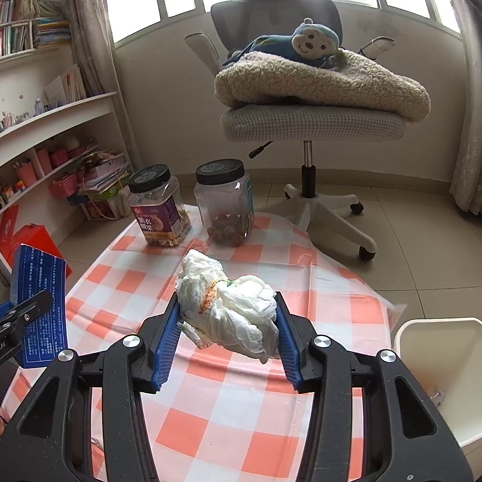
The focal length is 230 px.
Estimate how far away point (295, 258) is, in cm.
40.8
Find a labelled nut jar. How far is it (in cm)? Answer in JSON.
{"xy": [158, 207], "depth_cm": 43.8}
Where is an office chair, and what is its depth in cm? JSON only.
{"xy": [309, 115], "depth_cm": 38.6}
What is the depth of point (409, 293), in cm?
55.2
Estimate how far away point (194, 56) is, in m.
0.904
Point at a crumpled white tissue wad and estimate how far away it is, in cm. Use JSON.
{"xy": [228, 308], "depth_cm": 9.3}
